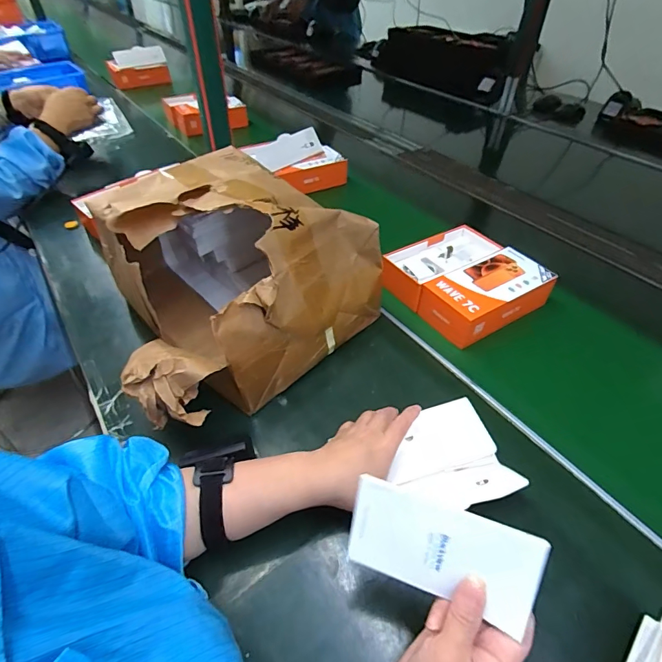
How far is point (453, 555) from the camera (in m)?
0.275
